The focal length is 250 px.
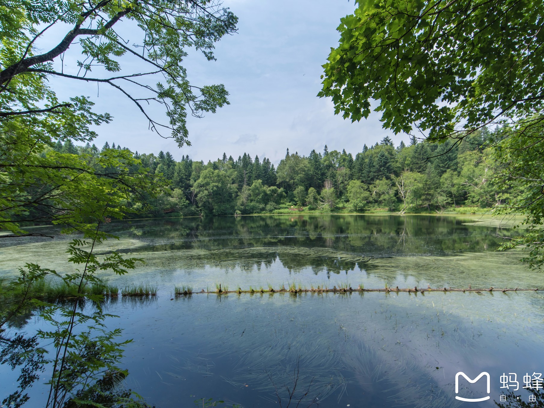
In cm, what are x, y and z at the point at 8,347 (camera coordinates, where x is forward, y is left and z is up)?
(534, 588, -320)

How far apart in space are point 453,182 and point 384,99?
187ft

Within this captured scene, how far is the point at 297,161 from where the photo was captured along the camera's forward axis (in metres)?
73.9

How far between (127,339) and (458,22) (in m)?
8.15

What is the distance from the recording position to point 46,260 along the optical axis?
13.5 m

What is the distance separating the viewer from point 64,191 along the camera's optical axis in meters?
3.57

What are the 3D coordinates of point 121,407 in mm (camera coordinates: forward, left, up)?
(3810, 2367, -3185)

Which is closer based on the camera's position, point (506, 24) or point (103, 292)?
point (506, 24)

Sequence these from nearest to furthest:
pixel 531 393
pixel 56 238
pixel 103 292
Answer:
pixel 531 393 < pixel 103 292 < pixel 56 238

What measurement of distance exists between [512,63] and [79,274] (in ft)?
18.0

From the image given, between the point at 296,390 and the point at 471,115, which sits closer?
the point at 471,115

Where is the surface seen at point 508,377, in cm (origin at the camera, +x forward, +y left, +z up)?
(473, -436, -320)

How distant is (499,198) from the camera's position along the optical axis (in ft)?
18.0

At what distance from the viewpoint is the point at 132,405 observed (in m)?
3.53

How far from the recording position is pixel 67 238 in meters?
21.7

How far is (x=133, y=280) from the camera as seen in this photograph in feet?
35.0

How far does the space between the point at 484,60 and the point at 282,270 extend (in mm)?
10848

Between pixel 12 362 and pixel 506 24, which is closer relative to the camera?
pixel 506 24

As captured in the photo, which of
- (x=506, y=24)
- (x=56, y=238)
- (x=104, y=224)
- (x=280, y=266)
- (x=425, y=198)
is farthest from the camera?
(x=425, y=198)

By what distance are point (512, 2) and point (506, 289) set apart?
9.83 m

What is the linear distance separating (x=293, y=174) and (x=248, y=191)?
16.2 m

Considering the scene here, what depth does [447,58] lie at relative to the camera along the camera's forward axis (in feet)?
8.81

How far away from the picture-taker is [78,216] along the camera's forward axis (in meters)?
3.44
